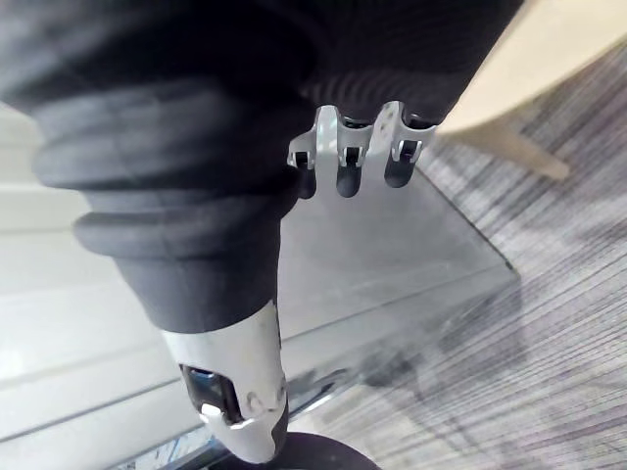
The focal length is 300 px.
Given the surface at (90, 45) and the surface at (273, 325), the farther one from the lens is the surface at (273, 325).
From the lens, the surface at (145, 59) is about 4 cm away.
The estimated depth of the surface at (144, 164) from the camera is 5 cm.
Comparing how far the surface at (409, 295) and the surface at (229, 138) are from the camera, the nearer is the surface at (229, 138).
